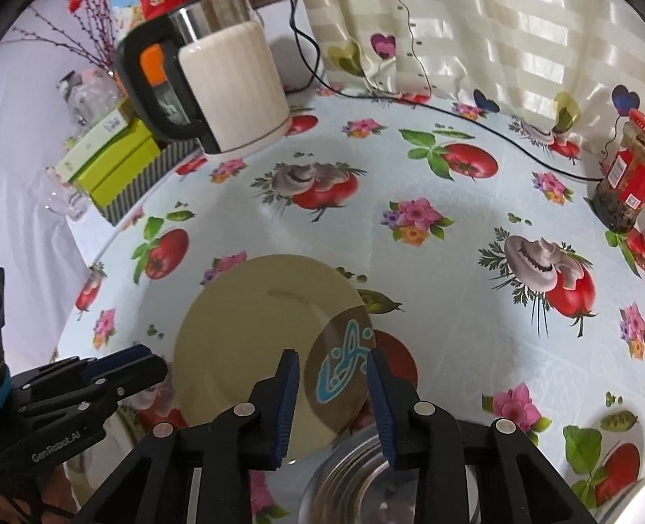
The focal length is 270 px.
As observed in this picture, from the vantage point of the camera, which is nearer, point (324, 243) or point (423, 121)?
point (324, 243)

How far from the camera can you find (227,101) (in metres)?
0.279

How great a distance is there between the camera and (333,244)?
22.4 cm

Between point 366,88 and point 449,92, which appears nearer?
point 449,92

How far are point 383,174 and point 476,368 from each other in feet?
0.652

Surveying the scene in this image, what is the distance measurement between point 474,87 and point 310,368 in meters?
0.407

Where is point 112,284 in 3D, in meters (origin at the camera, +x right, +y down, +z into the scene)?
(-0.268, 0.021, 0.273)

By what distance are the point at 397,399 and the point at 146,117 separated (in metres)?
0.339

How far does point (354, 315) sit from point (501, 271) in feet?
0.399

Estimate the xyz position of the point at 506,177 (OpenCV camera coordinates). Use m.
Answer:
(0.193, -0.095, 0.233)

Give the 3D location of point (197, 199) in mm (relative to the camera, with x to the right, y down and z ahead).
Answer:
(-155, -80, 310)

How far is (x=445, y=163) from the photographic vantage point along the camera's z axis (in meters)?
0.258

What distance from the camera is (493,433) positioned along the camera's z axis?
0.183ft

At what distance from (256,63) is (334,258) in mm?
263

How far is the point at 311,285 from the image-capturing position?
0.189 m

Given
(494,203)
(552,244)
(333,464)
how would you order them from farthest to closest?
1. (494,203)
2. (552,244)
3. (333,464)

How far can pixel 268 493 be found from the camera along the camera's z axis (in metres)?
0.127

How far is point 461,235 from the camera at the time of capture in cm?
20.4

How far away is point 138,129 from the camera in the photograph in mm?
335

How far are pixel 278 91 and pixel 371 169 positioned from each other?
0.181 metres

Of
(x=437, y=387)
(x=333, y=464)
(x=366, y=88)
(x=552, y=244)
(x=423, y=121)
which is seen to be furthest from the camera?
(x=366, y=88)

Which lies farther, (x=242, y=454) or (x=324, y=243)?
(x=324, y=243)

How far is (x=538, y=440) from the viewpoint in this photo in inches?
4.13
